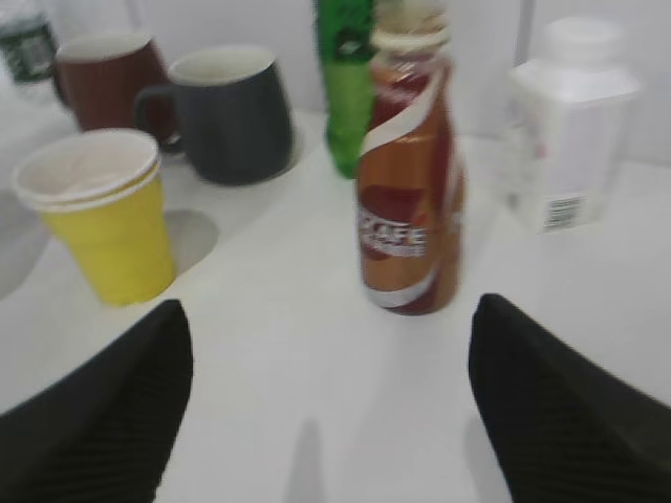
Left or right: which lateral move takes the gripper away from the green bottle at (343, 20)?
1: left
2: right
1
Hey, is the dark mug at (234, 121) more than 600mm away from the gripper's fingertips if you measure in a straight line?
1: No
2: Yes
1
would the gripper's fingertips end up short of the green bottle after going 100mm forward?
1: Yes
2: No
1
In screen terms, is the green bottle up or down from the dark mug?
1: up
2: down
1
